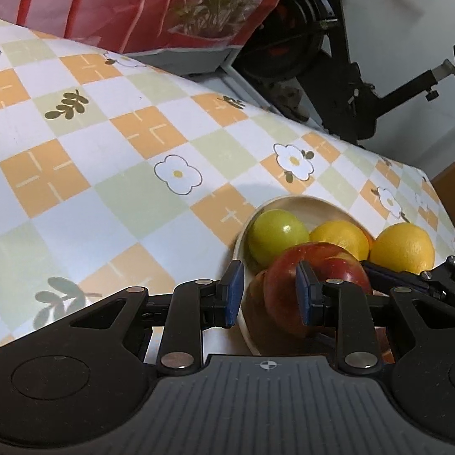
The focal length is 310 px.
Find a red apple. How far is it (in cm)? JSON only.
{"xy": [329, 262], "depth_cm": 16.1}
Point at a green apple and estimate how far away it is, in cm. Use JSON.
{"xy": [276, 230], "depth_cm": 22.1}
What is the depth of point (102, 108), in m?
0.252
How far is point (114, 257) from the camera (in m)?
0.188
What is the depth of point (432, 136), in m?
1.347
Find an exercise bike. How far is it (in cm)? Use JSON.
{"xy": [283, 49], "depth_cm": 123.3}
